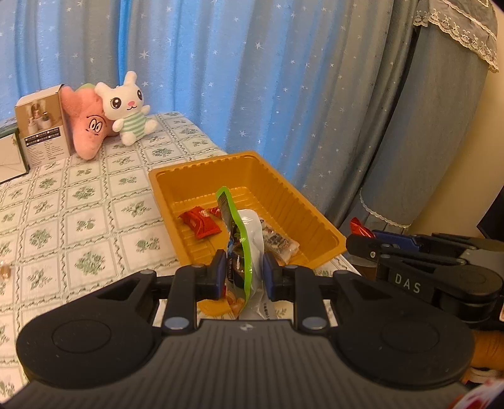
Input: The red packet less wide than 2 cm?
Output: no
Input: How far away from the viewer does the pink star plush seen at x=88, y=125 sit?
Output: 47.9 cm
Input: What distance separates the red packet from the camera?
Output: 35.5 cm
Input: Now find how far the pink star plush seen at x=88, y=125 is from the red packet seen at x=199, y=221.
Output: 41.5 cm
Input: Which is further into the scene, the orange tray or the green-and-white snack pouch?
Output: the orange tray
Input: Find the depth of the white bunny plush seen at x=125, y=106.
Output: 49.4 cm
